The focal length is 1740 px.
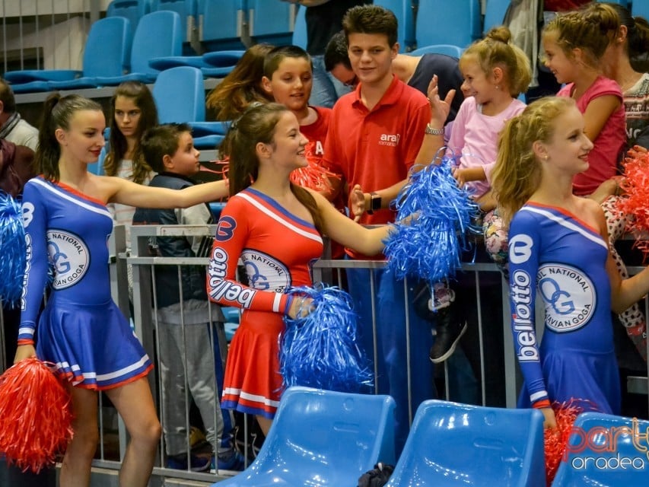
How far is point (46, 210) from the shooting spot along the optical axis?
5.85 m

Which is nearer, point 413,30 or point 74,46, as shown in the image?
point 413,30

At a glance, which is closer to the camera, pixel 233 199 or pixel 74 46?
pixel 233 199

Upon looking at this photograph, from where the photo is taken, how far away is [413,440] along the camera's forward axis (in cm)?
483

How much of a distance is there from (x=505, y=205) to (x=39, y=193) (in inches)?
66.0

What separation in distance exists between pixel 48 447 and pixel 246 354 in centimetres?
74

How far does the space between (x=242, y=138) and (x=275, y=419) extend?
39.6 inches

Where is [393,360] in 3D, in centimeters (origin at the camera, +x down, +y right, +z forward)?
(39, 23, 584)

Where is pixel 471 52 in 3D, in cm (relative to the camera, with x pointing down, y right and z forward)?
(-65, 50, 589)

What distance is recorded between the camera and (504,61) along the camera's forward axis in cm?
584

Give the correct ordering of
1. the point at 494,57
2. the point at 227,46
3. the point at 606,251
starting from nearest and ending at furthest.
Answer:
1. the point at 606,251
2. the point at 494,57
3. the point at 227,46

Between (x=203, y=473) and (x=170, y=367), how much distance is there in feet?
1.58

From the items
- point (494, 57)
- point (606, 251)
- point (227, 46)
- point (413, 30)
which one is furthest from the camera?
point (227, 46)

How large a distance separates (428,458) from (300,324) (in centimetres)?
90

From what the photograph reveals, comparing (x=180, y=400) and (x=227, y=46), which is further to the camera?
(x=227, y=46)

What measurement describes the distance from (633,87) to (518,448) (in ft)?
6.14

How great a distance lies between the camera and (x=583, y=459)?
4.37 meters

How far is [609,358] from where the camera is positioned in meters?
4.89

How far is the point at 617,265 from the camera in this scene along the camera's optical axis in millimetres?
5123

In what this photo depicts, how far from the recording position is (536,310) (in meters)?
5.31

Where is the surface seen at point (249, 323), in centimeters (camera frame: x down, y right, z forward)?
(26, -25, 565)

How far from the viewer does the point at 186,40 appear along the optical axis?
1328cm

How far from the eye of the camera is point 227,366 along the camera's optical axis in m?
5.75
